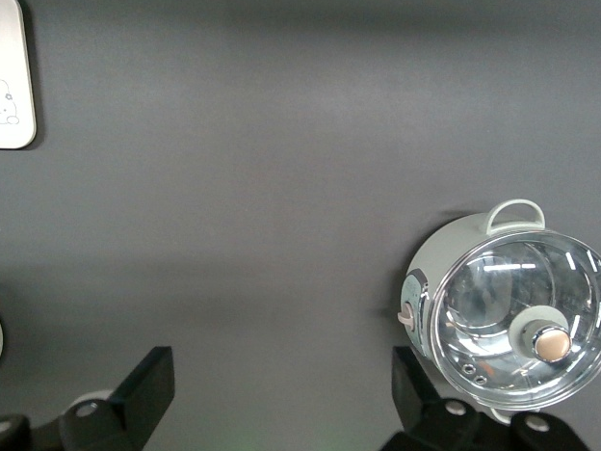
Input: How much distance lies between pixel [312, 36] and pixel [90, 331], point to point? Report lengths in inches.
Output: 23.1 inches
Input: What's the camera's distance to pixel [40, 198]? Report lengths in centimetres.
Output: 57.5 centimetres
